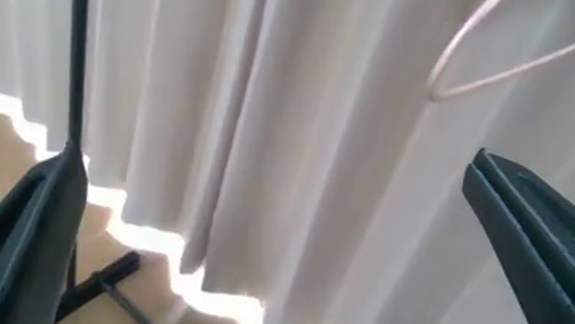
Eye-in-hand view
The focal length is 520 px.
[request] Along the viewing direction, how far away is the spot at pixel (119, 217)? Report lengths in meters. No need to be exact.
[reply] 1.26 m
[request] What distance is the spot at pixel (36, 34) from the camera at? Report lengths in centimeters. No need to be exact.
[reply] 114 cm
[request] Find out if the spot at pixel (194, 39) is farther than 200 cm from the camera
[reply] No
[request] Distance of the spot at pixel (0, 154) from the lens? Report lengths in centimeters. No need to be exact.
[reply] 134 cm
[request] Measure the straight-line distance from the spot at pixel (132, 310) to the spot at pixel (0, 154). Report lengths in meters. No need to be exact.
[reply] 0.61 m
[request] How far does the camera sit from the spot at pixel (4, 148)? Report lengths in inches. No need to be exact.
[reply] 53 in
